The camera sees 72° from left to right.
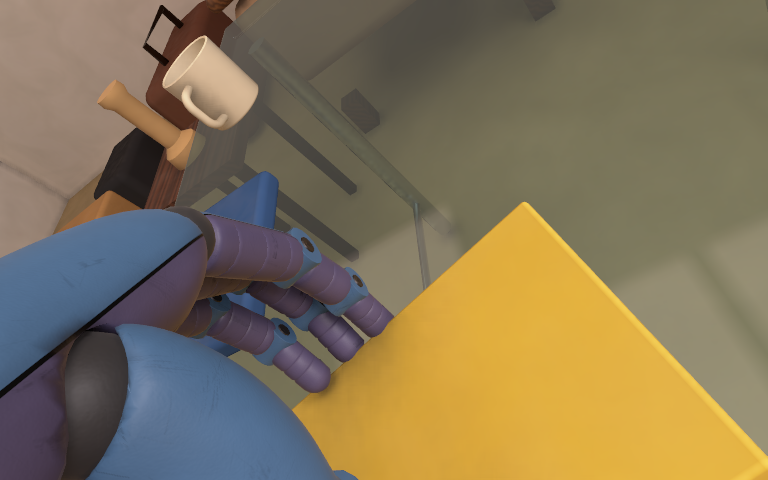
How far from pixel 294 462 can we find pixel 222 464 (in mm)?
14

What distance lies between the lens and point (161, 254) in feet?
0.35

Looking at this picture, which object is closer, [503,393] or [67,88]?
[503,393]

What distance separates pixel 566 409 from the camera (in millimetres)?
151

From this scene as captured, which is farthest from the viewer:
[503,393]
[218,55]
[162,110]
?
[162,110]

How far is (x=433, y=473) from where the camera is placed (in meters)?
0.17

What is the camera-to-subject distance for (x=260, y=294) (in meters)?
0.20

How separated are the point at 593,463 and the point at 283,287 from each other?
11.0 cm

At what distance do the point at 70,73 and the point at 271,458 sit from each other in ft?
13.87

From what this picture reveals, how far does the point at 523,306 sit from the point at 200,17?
9.505ft

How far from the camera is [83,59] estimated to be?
11.509 ft

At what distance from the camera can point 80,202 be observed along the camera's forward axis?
4145 mm

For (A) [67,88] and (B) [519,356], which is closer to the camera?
(B) [519,356]

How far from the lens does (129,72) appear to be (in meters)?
3.60

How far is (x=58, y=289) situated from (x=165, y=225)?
3.4 centimetres

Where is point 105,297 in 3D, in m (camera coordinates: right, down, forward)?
(-0.046, 0.009, 0.088)

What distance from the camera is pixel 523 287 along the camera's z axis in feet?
0.59

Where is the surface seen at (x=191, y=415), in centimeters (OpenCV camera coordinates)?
(-2.9, 2.7, 8.1)

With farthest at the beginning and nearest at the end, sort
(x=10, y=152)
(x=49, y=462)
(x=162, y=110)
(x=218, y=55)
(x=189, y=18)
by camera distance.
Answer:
(x=10, y=152)
(x=189, y=18)
(x=162, y=110)
(x=218, y=55)
(x=49, y=462)

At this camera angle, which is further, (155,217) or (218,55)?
(218,55)

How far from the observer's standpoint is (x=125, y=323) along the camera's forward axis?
9.0cm

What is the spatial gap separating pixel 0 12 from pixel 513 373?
4.15m

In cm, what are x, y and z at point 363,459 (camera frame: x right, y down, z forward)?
(-0.7, 7.9, 19.1)
